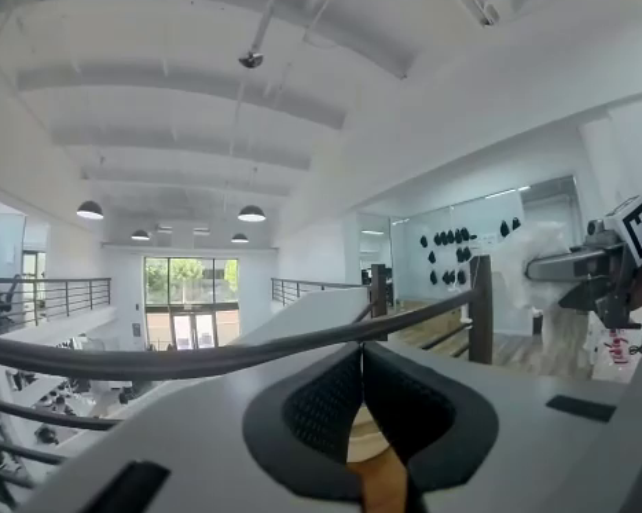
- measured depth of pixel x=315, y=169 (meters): 4.13
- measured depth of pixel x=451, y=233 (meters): 3.34
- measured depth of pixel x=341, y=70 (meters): 2.09
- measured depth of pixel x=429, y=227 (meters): 3.78
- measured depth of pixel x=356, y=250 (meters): 3.69
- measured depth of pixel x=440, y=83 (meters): 1.52
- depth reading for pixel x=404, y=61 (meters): 1.78
